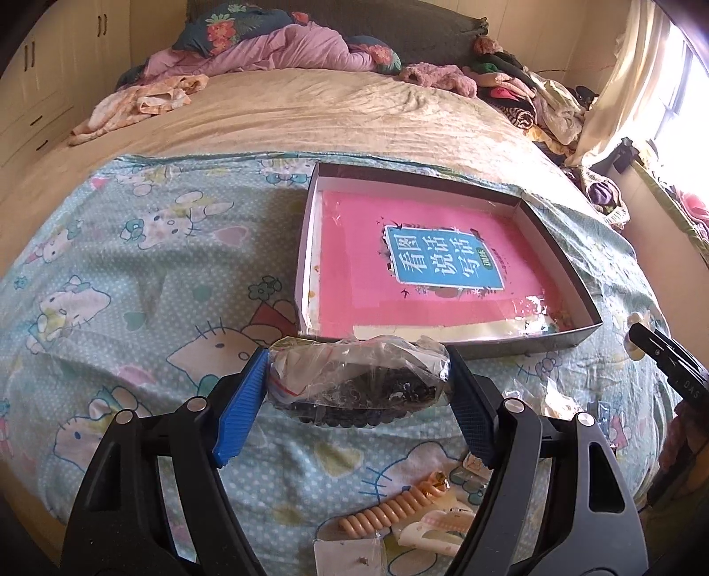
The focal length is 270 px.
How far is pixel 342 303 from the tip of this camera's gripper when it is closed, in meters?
0.089

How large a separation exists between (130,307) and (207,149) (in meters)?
0.299

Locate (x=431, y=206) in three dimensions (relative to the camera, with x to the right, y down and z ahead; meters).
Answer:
(0.099, -0.098, 0.332)

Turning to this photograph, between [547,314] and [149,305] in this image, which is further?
[547,314]

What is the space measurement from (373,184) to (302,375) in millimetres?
270

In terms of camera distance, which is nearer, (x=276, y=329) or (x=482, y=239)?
(x=276, y=329)

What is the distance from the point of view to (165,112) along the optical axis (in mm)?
527

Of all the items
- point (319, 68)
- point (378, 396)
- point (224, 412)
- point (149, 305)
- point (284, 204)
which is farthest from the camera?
point (319, 68)

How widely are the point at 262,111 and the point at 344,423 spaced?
63.2cm

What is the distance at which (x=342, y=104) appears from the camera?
1.924ft

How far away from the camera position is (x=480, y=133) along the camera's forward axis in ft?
2.167

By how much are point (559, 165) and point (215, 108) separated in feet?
6.033

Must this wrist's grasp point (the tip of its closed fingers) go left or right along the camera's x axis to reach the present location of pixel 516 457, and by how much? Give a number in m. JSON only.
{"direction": "right", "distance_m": 0.039}

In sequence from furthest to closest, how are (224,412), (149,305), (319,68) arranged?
(319,68) > (149,305) > (224,412)

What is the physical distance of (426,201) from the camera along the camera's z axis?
0.334 meters

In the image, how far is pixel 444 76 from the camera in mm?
1074

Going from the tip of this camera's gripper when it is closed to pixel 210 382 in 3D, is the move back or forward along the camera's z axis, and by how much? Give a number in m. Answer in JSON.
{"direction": "forward", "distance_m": 0.024}

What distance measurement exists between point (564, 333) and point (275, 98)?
781 millimetres

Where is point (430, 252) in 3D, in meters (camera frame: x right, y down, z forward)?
(0.077, -0.030, 0.268)

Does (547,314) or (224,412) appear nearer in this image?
(224,412)

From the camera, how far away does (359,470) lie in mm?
146

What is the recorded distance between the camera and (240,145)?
1.231 feet

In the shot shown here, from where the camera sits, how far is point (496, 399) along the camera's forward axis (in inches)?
2.79

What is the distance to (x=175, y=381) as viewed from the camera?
146 millimetres

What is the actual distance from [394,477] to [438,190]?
1.048 feet

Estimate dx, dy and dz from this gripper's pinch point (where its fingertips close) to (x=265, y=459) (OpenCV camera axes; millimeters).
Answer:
(-54, 73, 5)

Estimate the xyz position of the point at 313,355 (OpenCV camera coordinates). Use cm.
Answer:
(-1.6, 2.9, 10.6)
